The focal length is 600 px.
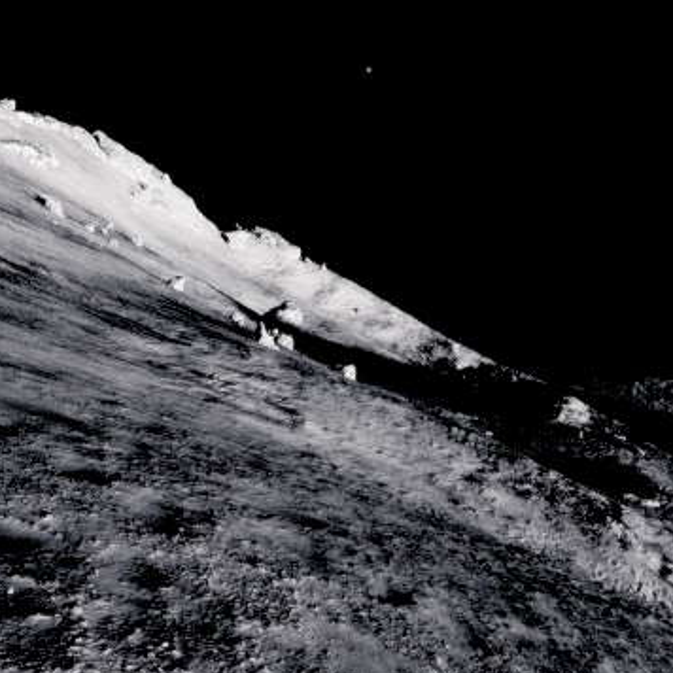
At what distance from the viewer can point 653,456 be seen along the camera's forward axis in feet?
174

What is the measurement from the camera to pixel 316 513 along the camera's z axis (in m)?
10.1

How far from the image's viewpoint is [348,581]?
24.5ft

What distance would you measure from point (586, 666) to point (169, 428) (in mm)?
7454

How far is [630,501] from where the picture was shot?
36515 millimetres

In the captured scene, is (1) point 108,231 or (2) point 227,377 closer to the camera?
(2) point 227,377

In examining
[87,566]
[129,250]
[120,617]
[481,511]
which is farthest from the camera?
[129,250]

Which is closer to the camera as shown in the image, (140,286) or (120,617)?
(120,617)

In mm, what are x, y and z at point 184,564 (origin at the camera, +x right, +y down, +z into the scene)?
(-1414, 2081, 5581)

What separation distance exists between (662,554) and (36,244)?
33496mm

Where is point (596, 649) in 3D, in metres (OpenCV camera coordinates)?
(4.13, 5.00, 10.30)

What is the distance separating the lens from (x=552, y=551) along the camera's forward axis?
20041 millimetres

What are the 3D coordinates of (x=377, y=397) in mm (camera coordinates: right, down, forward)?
(2020, 3163, 32154)

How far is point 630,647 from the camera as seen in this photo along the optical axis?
11.6m

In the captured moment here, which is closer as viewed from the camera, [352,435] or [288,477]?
[288,477]

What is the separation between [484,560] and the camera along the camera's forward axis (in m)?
13.4

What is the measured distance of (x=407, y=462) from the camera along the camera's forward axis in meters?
22.8

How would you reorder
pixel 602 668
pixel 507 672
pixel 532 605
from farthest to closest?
pixel 532 605
pixel 602 668
pixel 507 672

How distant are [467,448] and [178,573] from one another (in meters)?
25.1

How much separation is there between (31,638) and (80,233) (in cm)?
5890

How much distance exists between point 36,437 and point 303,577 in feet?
11.4

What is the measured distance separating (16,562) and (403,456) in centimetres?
1989

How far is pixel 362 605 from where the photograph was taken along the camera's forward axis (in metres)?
6.86
